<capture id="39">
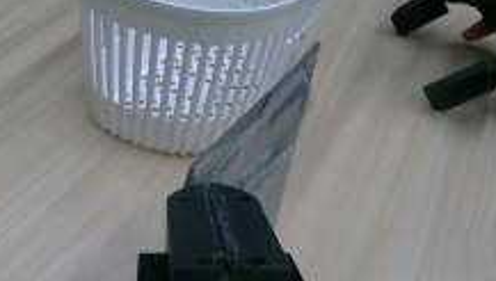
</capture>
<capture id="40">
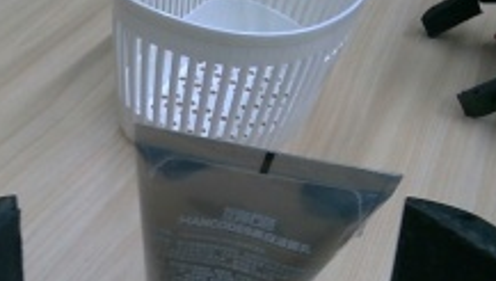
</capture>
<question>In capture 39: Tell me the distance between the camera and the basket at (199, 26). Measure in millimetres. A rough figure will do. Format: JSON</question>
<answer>{"estimate_mm": 230}</answer>
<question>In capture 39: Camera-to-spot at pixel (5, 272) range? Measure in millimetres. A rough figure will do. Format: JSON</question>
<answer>{"estimate_mm": 218}</answer>
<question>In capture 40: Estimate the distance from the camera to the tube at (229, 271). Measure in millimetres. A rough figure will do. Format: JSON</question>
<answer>{"estimate_mm": 128}</answer>
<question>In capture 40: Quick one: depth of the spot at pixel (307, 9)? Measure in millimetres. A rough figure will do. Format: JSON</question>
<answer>{"estimate_mm": 354}</answer>
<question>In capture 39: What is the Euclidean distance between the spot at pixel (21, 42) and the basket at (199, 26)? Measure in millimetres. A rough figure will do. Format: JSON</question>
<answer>{"estimate_mm": 183}</answer>
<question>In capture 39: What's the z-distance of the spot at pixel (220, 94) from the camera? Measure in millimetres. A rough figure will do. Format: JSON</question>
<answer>{"estimate_mm": 267}</answer>
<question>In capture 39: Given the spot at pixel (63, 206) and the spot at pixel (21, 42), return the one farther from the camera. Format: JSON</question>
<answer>{"estimate": "spot at pixel (21, 42)"}</answer>
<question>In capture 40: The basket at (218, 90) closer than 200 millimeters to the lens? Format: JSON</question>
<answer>{"estimate": false}</answer>
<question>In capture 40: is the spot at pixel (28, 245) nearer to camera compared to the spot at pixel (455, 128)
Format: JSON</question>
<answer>{"estimate": true}</answer>
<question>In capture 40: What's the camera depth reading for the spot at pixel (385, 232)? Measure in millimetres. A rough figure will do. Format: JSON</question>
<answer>{"estimate_mm": 296}</answer>
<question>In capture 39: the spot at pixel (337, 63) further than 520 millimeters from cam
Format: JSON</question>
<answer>{"estimate": false}</answer>
